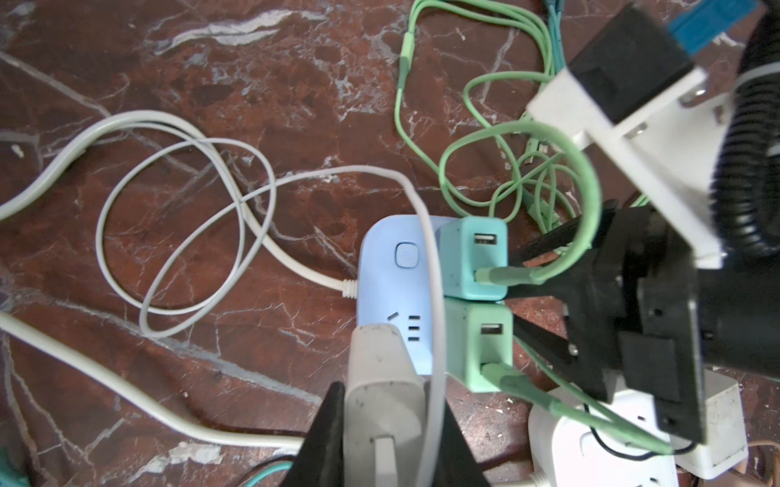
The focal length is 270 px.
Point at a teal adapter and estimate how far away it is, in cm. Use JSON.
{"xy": [472, 257], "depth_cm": 14.0}
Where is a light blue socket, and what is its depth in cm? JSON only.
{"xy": [392, 253], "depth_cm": 18.1}
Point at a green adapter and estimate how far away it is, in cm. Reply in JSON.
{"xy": [478, 345], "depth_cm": 13.6}
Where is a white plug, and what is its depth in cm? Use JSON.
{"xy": [382, 380], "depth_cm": 7.7}
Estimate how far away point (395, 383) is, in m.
0.077
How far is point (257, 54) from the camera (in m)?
0.205
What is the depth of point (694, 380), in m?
0.093
